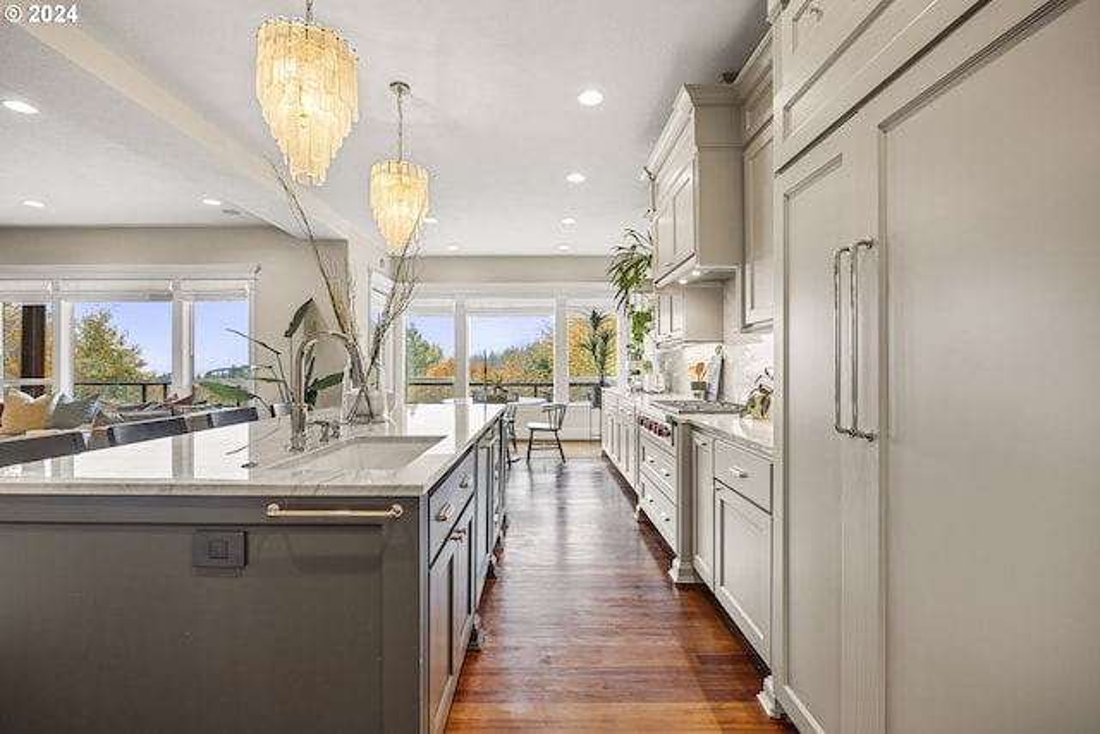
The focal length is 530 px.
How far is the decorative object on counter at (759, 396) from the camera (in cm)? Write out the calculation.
Edge pixels: (768, 367), (754, 419)
True size ≈ 26.6 cm
Apparent size = √((768 - 754)² + (419 - 367)²) = 54 px
Distance from the camera = focal length · true size / apparent size = 530 · 26.6 / 54 = 261.1 cm
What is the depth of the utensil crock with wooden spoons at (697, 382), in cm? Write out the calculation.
Edge pixels: (697, 362), (699, 398)
True size ≈ 29.7 cm
Apparent size = √((699 - 697)² + (398 - 362)²) = 36 px
Distance from the camera = focal length · true size / apparent size = 530 · 29.7 / 36 = 437.2 cm
